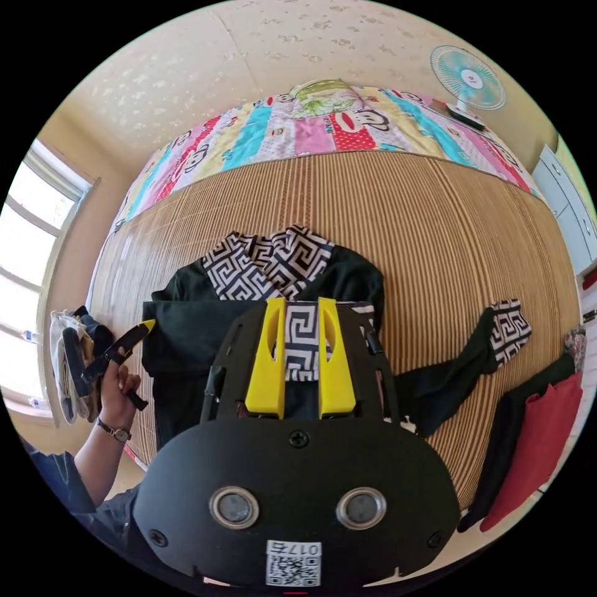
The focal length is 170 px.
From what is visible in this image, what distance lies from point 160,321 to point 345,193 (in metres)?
0.487

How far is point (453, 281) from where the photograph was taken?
0.237 metres

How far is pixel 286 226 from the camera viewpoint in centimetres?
32.9

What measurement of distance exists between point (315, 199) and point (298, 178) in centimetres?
9.3

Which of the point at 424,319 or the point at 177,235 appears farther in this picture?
the point at 177,235

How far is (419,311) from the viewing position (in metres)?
0.243

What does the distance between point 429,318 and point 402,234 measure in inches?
6.24

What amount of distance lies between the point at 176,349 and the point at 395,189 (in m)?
0.573

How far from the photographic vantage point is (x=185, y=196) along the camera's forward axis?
1.487ft

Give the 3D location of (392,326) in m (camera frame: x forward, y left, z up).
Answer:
(0.249, -0.146, -0.030)

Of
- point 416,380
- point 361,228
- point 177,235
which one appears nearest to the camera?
point 416,380

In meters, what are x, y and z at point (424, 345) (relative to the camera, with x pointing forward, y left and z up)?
(0.230, -0.199, -0.061)

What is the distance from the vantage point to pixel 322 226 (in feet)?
1.032

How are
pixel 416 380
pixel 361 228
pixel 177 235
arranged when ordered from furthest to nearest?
pixel 177 235 → pixel 361 228 → pixel 416 380

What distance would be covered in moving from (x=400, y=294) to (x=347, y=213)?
0.611ft

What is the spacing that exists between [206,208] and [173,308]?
299 mm

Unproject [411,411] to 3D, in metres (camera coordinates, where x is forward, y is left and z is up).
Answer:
(0.199, -0.167, -0.156)

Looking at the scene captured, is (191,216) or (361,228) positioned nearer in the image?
(361,228)

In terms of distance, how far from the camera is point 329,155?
0.363 metres

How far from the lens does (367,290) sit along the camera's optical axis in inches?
10.13

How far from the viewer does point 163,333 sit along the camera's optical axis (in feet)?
0.983

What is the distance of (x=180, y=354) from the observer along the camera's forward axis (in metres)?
0.289
